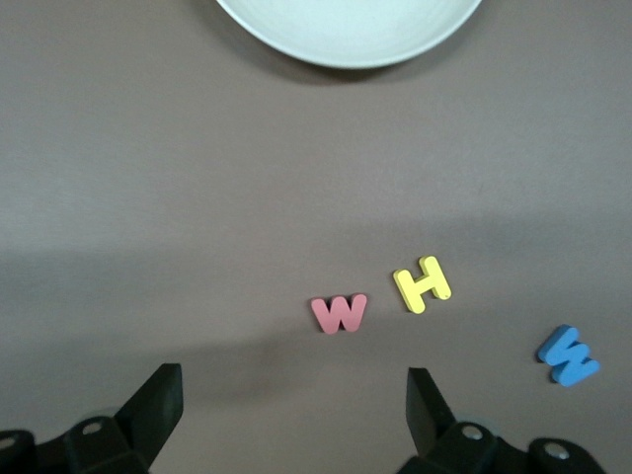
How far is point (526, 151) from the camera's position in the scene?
268mm

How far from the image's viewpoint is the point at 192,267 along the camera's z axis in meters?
0.245

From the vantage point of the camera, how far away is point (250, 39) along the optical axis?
244 mm

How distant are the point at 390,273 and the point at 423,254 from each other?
0.026m

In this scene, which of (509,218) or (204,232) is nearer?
(204,232)

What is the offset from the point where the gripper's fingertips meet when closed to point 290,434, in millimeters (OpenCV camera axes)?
(-9, 68, 92)

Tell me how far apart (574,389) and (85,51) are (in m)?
0.404

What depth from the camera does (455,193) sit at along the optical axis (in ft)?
0.864

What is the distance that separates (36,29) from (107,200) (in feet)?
0.359

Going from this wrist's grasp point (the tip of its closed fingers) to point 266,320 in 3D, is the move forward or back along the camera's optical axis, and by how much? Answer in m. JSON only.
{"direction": "forward", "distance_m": 0.087}

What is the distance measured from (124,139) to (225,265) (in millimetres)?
100

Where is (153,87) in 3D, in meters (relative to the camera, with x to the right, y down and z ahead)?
(-0.104, -0.096, 0.238)

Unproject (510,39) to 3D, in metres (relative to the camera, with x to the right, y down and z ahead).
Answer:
(0.132, -0.140, 0.263)

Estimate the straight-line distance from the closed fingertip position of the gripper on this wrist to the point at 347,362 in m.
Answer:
0.102

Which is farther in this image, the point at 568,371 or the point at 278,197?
the point at 568,371

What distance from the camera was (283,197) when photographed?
0.820 ft

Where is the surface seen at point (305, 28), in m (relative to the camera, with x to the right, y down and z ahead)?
(-0.008, -0.131, 0.234)

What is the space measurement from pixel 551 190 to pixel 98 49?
12.40 inches

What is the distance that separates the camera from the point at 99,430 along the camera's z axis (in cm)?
10.9

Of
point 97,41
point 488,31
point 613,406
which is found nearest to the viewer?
point 97,41

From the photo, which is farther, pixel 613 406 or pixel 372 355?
pixel 613 406

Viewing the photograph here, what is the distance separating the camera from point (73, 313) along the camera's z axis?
0.779 ft

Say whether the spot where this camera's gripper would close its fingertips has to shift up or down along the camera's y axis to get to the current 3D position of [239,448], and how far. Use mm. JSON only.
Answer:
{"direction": "down", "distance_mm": 76}

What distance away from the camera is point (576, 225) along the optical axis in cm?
27.5

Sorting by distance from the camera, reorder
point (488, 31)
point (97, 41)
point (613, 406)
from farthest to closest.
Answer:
point (613, 406) → point (488, 31) → point (97, 41)

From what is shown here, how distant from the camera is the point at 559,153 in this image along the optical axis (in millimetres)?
271

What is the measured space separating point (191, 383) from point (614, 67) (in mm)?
368
